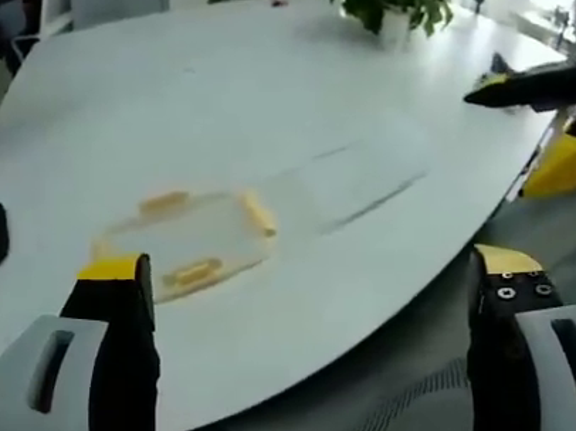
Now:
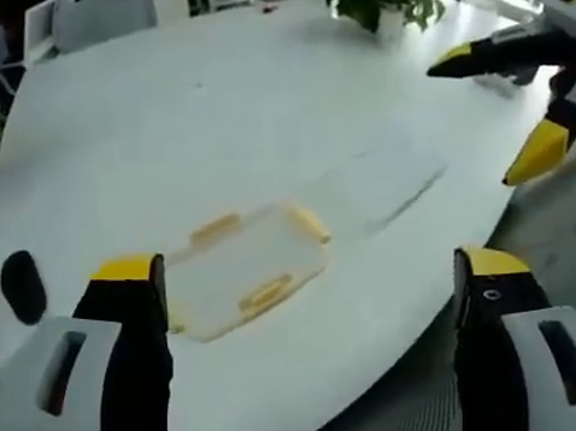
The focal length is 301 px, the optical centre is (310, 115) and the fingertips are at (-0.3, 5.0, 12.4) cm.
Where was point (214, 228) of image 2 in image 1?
[162, 203]
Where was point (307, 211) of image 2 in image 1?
[257, 202]
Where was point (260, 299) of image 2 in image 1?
[186, 278]
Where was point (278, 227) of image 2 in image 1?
[228, 213]
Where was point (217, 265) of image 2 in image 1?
[160, 239]
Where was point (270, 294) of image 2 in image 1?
[197, 274]
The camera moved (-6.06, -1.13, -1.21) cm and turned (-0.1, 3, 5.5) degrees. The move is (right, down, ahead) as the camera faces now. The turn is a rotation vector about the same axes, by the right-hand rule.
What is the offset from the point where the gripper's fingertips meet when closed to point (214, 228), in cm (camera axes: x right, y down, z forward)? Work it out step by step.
Match in image 1: (162, 203)
Lens distortion: too large to triangulate
Estimated depth ≈ 30.1 cm
Right of the camera ≈ -10.5 cm
Down from the camera ≈ 12.5 cm
Offset = (right, down, depth) − fingertips = (-10.5, 12.5, 30.1) − (-0.3, 5.0, 12.4) = (-10.2, 7.5, 17.7) cm
Between the fingers? no
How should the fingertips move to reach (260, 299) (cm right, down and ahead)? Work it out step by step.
Match in image 1: (186, 278)
Lens distortion: too large to triangulate
Estimated depth ≈ 23.3 cm
Right of the camera ≈ -4.6 cm
Down from the camera ≈ 16.7 cm
Offset = (right, down, depth) − fingertips = (-4.6, 16.7, 23.3) − (-0.3, 5.0, 12.4) = (-4.3, 11.7, 10.9) cm
Between the fingers? no
